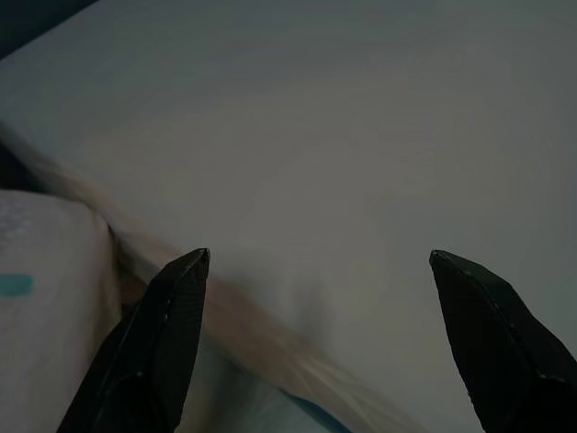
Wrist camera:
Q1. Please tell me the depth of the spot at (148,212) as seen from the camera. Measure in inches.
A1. 16 in.

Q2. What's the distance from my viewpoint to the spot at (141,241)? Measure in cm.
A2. 40 cm.

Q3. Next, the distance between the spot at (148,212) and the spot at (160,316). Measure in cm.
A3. 36 cm.

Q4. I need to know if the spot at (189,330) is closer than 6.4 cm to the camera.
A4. Nope.

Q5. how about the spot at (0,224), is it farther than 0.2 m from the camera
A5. Yep.

